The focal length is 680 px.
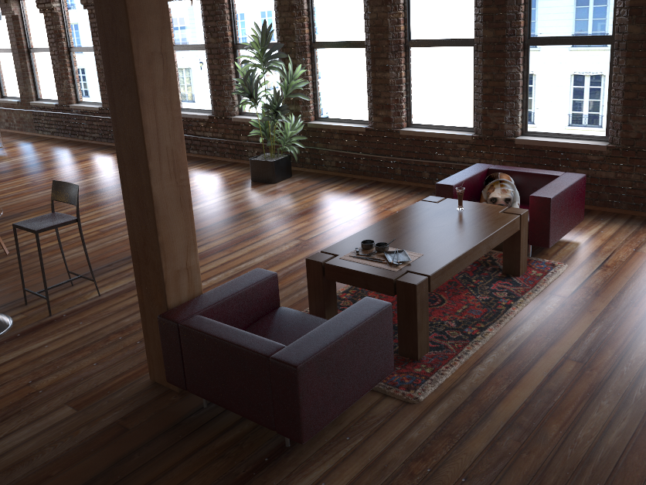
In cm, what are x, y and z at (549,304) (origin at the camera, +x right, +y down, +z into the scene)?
(168, 46, 519)

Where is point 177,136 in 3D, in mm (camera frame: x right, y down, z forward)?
(-850, -617, 3940)

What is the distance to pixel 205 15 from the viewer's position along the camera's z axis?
386 inches

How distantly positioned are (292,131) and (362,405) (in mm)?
5456

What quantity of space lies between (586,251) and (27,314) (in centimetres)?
479

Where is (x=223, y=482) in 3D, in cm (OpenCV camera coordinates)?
(-50, 121, 351)

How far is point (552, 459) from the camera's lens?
3.55 metres

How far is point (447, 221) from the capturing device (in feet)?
17.8

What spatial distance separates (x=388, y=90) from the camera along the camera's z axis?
8298 mm

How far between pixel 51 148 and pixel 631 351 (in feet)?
35.4

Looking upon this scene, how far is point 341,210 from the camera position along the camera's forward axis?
7.71 metres

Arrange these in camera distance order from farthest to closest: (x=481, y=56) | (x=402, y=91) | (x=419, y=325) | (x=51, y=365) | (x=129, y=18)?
1. (x=402, y=91)
2. (x=481, y=56)
3. (x=51, y=365)
4. (x=419, y=325)
5. (x=129, y=18)

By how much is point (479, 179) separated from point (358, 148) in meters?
2.53

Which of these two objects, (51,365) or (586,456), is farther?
(51,365)

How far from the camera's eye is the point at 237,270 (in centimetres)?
618

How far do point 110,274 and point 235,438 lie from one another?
2943 millimetres

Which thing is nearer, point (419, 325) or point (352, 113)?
point (419, 325)

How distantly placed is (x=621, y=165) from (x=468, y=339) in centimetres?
328

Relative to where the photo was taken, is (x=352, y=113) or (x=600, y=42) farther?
(x=352, y=113)

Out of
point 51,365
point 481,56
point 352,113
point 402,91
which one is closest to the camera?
point 51,365

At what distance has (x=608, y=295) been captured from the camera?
527 centimetres

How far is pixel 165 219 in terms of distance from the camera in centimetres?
398

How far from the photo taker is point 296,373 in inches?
133
